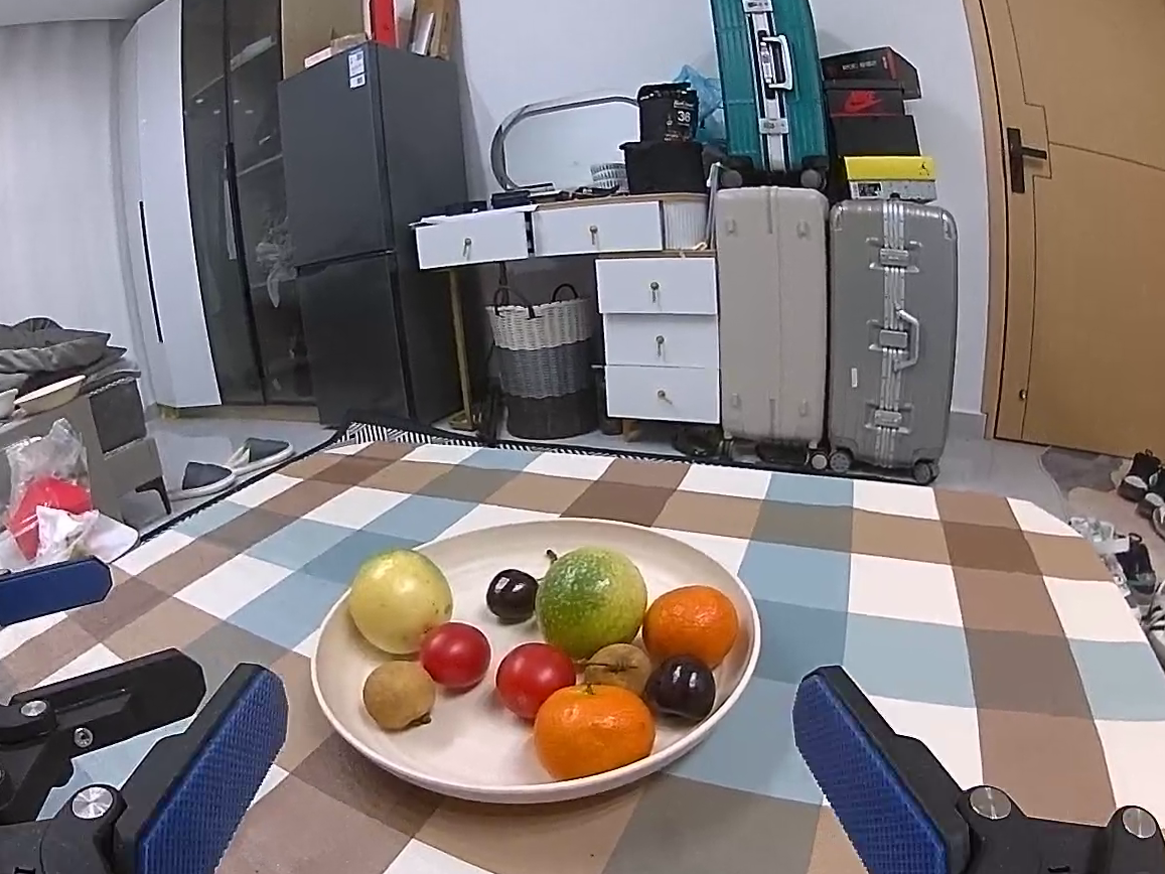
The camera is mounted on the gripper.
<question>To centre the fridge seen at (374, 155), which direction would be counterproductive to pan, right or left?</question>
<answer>right</answer>
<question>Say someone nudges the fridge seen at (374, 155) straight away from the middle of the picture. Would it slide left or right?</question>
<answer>left</answer>
